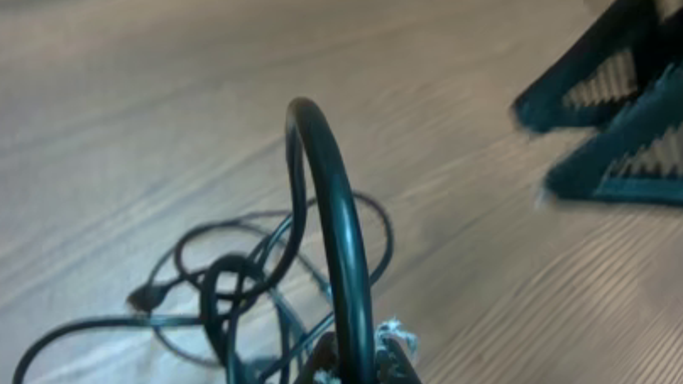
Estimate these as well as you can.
Between the point at column 240, row 29 and the point at column 357, row 279, the one that comes first in depth is the point at column 357, row 279.
The point at column 171, row 254 sits 21.0 inches from the camera.
Going straight from the point at column 240, row 29 to the point at column 4, row 95 covers 10.3 inches.
The depth of the point at column 132, row 362 is 19.1 inches.
The z-distance from the camera to the point at column 393, row 264 is 23.5 inches.
A straight line from the point at column 393, row 264 to the point at column 132, row 362 would be 10.6 inches long.
The distance from the camera to the point at column 200, row 119 comes out to 23.7 inches.
